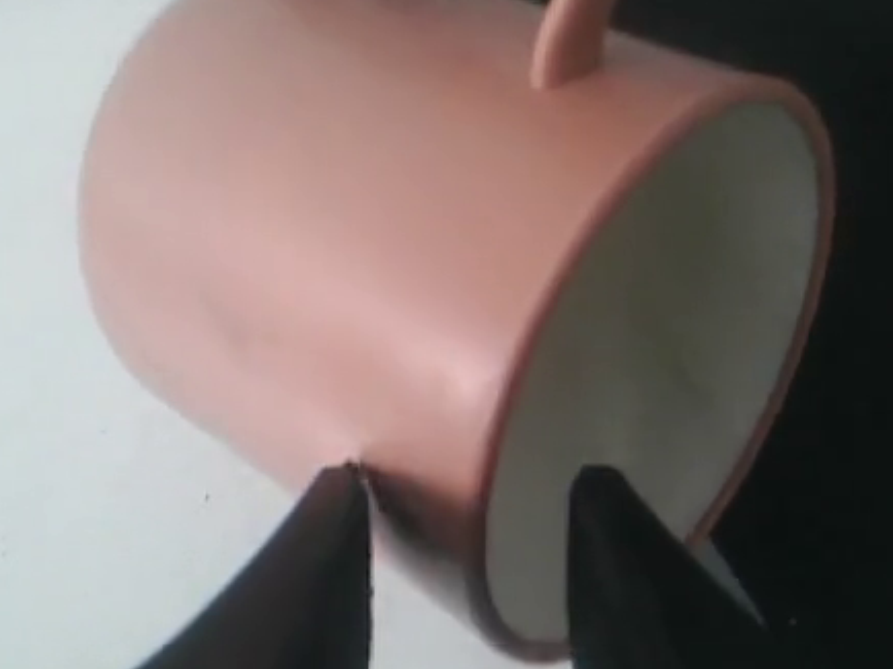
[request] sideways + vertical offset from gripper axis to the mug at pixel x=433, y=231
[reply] 0.2 inches left, then 1.4 inches up
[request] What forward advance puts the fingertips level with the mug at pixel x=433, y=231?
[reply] 0.3 inches
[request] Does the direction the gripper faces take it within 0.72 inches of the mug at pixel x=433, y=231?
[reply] no
